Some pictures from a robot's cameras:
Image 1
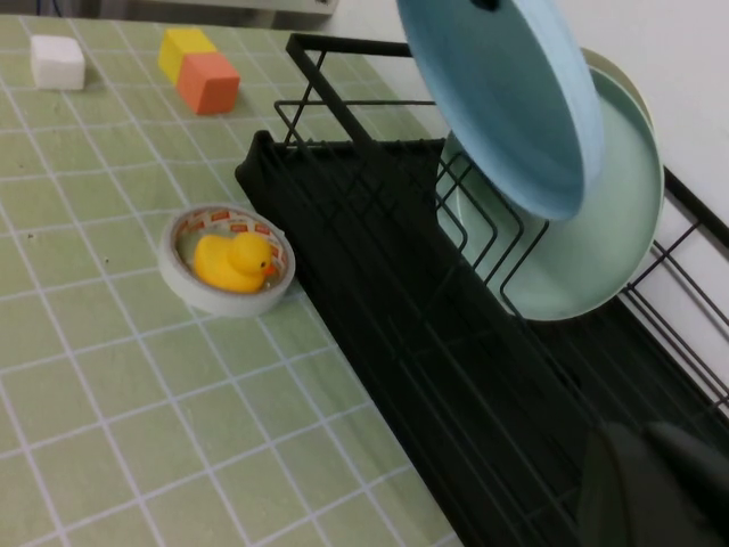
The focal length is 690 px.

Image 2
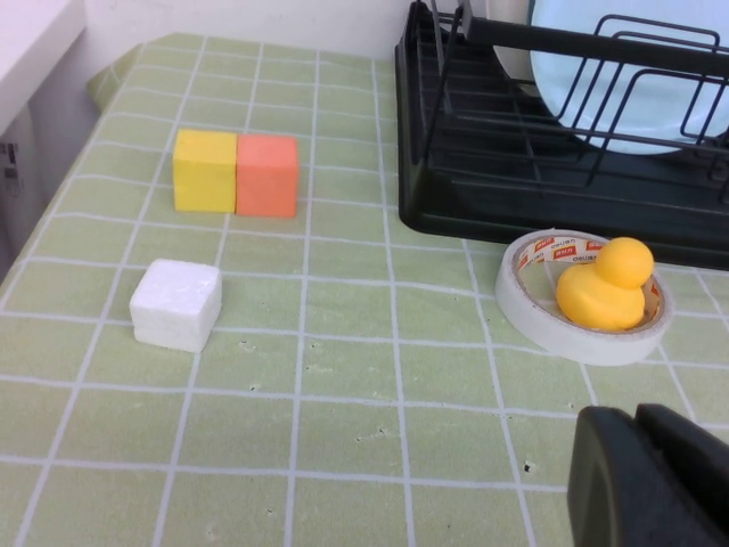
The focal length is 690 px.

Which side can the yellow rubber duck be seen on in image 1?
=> Left.
